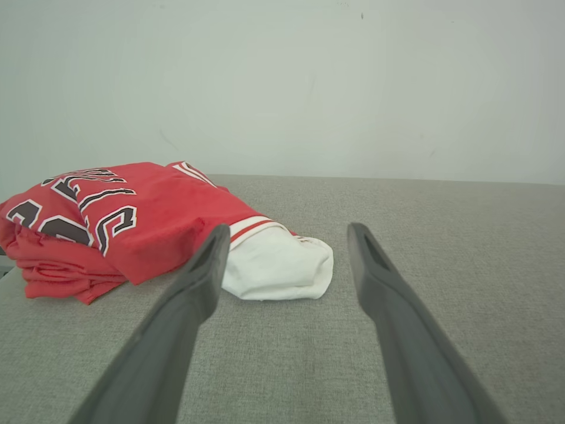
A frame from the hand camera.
**Any idea how far the surface at (421, 65) is from the surface at (152, 267) in cm? Number only.**
58.9

**Tell me the distance from the camera to the surface at (238, 155). Answer in cm. Number only.**
65.1

**Roughly how much farther back than the surface at (549, 278) is the surface at (421, 65) in cm? Number only.**
29.8

**Which is closer to where the photo was taken from, the surface at (152, 267) or the surface at (375, 133)?**
surface at (152, 267)

**What's the camera's distance to the surface at (148, 105) in cm? Number only.**
61.5

